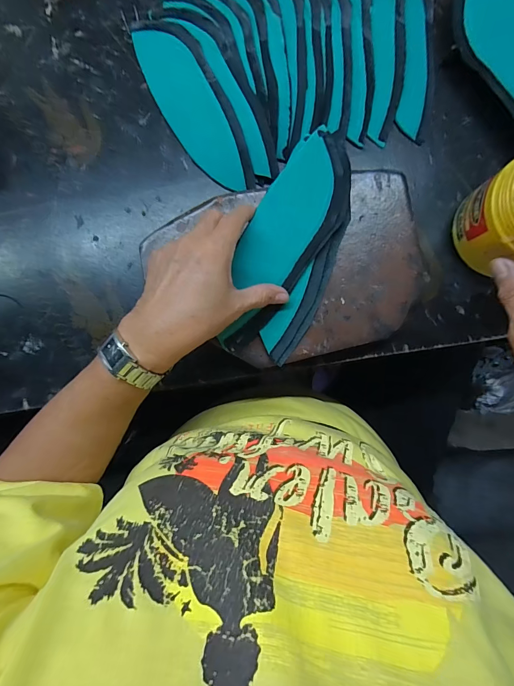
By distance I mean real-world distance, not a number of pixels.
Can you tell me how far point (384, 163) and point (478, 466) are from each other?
0.502 metres

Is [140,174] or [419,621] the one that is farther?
[140,174]

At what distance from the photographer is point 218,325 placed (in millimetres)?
270

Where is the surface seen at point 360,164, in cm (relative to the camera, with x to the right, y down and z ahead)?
(11.0, -19.0, 35.6)

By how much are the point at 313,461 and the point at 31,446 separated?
230 mm

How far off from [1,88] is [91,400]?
36.1 cm

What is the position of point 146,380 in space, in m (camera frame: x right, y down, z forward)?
(-0.086, 0.029, 0.262)

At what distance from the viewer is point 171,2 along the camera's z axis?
0.358m

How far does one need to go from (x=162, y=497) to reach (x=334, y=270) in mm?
249

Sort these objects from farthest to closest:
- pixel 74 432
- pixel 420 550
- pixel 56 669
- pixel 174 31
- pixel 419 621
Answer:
pixel 174 31 → pixel 74 432 → pixel 420 550 → pixel 419 621 → pixel 56 669

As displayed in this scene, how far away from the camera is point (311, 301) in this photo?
32.8 cm

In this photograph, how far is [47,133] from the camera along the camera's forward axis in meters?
0.357

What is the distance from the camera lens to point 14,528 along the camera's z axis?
0.723ft

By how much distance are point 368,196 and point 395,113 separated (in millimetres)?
102

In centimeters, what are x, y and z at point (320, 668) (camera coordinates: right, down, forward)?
(2.7, 13.7, 14.1)

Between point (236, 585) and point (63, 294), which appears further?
point (63, 294)

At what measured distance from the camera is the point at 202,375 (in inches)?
14.06

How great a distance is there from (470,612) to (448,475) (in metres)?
0.482

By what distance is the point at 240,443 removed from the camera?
0.934 feet

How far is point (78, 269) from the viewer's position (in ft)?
1.156

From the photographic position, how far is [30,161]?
0.359m

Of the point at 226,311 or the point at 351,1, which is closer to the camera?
the point at 226,311

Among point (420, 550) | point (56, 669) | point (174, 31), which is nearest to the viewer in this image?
point (56, 669)
